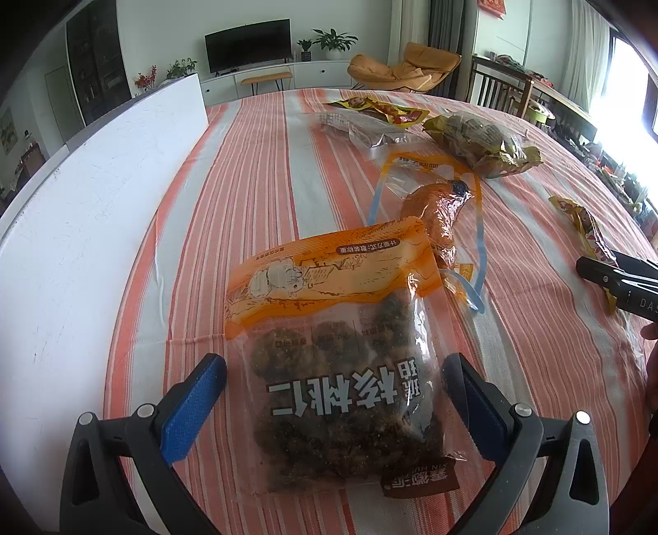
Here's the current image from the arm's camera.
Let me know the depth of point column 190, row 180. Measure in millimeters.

202 millimeters

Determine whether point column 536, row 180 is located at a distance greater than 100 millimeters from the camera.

yes

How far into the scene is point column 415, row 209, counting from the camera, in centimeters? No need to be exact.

15 centimeters

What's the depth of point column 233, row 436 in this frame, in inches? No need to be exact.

3 inches

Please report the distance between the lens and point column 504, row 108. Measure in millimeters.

1260 millimeters

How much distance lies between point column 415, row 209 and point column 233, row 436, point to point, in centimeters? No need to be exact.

16 centimeters

